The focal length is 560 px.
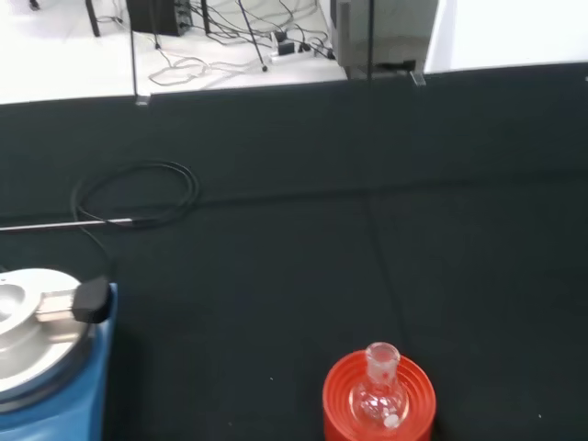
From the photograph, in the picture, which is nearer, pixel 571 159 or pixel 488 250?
pixel 488 250

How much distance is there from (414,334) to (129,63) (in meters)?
2.393

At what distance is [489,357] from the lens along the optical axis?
56.4cm

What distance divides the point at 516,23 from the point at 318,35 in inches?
62.01

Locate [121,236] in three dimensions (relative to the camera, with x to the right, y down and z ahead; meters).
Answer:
(-0.222, 0.019, 0.717)

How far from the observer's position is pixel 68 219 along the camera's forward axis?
2.447ft

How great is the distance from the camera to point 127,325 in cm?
60.7

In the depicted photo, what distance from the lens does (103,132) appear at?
90.8 cm

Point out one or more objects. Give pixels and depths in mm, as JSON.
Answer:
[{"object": "round-bottom flask", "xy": [378, 391], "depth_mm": 464}]

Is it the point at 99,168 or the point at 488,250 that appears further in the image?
the point at 99,168

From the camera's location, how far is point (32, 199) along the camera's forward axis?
779 millimetres

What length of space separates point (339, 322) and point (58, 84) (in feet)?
7.512

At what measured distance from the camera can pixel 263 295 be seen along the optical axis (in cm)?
63.5

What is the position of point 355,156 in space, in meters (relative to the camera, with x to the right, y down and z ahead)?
(0.088, -0.097, 0.842)

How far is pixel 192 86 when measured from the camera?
247.8cm

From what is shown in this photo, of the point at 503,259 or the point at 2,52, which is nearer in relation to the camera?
the point at 503,259

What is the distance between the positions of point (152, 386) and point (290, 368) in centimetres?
13.5

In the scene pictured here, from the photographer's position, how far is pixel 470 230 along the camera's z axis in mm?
709
